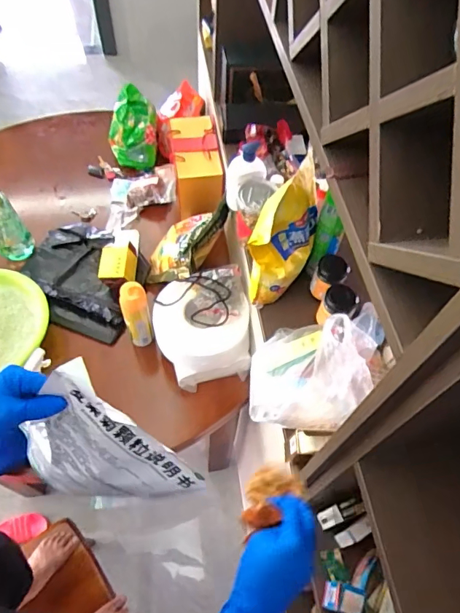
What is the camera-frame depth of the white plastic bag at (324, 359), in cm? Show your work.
Edge pixels: (250, 370), (384, 370)
Physical size across the view ≈ 24.8 cm
Size in the image = 384 - 250 = 134 px
Focal length ≈ 450 px
Depth = focal length · physical size / size in the image = 450 · 24.8 / 134 = 83.3 cm
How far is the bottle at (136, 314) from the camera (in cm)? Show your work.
Edge pixels: (129, 281), (142, 347)
Physical size across the view ≈ 16.8 cm
Size in the image = √((142 - 129)² + (347 - 281)²) = 67 px
Depth = focal length · physical size / size in the image = 450 · 16.8 / 67 = 112.8 cm
